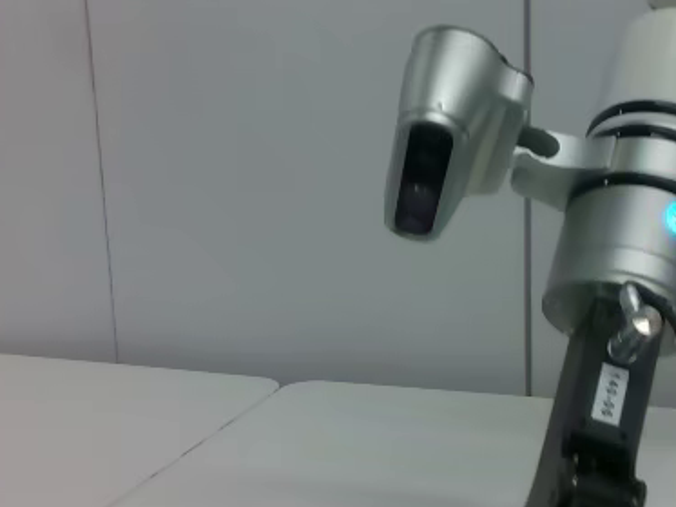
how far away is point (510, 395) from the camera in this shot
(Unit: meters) 0.829 meters.
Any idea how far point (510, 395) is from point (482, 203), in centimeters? 14.6 centimeters.
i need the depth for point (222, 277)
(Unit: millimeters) 918 millimeters.
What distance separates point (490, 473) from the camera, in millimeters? 686 millimeters.
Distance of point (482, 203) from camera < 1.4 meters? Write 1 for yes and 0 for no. 1
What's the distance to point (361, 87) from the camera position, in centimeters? 84.0 centimeters.
